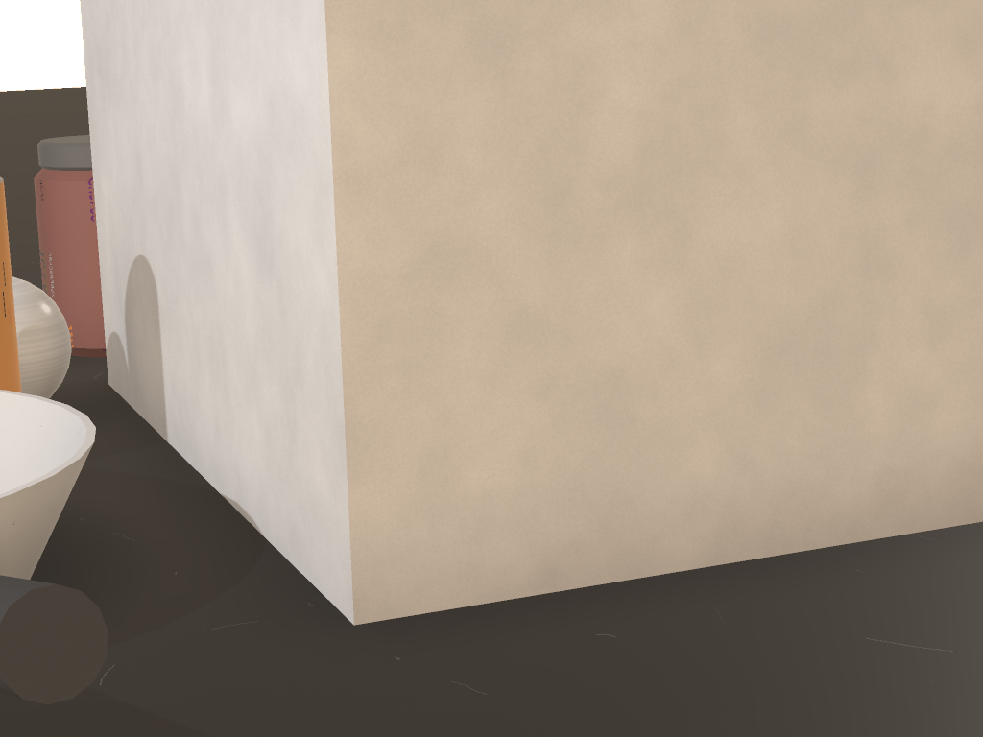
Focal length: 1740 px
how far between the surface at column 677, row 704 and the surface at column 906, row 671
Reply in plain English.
Around 66 mm, point to point.
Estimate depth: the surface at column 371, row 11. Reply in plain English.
The depth is 486 mm.
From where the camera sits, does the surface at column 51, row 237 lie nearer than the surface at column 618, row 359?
no
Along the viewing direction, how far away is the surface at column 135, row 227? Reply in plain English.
The depth is 769 mm.
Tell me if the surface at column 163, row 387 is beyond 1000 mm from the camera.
no
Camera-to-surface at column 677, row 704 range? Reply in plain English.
The surface at column 677, row 704 sits about 450 mm away.
